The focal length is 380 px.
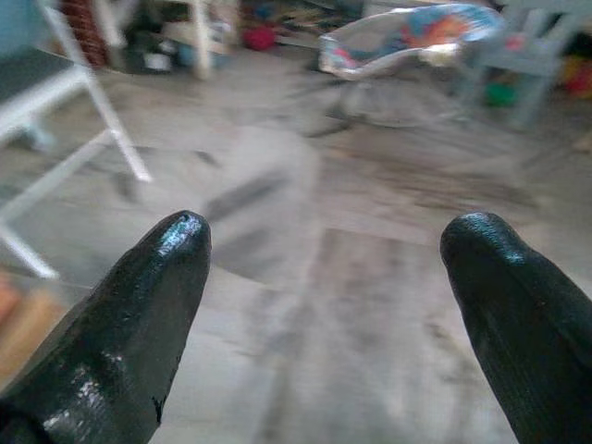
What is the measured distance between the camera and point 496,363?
0.076 m

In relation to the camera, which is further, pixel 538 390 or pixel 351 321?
pixel 351 321

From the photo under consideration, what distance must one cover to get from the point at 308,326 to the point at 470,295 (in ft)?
2.756

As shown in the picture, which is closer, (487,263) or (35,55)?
(487,263)

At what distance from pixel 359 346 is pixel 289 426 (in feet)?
0.747

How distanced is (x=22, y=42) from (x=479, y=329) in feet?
3.796

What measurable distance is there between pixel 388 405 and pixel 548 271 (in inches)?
33.09

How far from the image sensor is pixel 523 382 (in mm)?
69

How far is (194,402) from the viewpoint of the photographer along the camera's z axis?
78.4 centimetres

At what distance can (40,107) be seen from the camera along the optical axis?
2.785 ft

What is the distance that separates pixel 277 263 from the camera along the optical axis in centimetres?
100.9

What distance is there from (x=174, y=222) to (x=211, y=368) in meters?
0.811

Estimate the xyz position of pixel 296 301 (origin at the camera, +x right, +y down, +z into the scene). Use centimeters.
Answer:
(0.3, 20.3, 93.4)

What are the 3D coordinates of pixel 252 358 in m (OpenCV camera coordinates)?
(-0.096, 0.311, 0.842)

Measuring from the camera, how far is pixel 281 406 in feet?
2.598

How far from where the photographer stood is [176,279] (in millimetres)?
75

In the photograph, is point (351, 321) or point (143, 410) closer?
point (143, 410)

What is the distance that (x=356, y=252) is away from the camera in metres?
1.044

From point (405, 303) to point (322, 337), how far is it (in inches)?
9.07

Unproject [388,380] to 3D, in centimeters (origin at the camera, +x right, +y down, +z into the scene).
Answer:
(20.4, 35.6, 82.9)

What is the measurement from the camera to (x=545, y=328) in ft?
0.210
